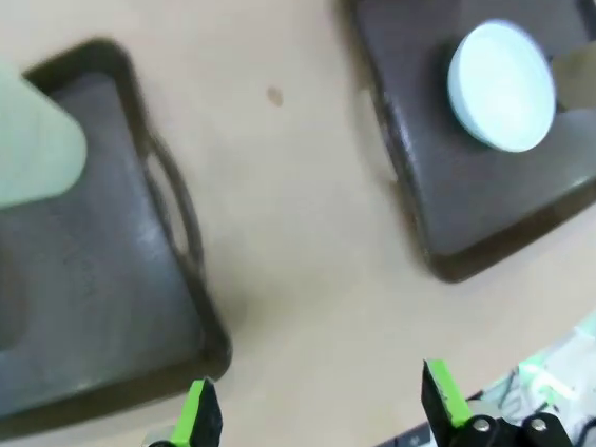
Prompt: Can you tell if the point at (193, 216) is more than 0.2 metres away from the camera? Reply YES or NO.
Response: YES

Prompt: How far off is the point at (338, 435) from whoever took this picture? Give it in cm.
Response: roughly 36.5 centimetres

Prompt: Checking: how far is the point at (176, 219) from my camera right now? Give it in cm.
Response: roughly 29.1 centimetres

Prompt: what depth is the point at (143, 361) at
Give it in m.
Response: roughly 0.288 metres

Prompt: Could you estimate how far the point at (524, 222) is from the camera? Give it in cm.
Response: roughly 38.8 centimetres

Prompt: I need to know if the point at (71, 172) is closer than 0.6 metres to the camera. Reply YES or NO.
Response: YES

